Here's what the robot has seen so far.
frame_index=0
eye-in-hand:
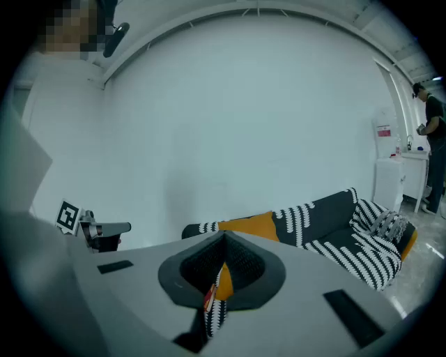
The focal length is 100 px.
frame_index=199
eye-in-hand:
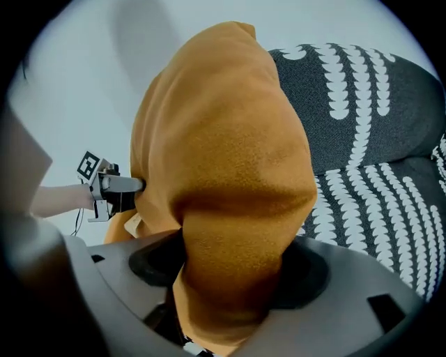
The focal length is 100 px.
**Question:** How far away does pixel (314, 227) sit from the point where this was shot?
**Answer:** 16.6 cm

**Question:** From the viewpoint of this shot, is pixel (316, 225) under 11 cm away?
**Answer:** No

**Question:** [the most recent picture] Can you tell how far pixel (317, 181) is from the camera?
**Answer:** 23.9 cm

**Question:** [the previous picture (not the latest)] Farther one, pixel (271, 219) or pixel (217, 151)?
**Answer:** Pixel (217, 151)

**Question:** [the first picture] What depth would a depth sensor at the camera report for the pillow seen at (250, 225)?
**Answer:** 61.8 cm

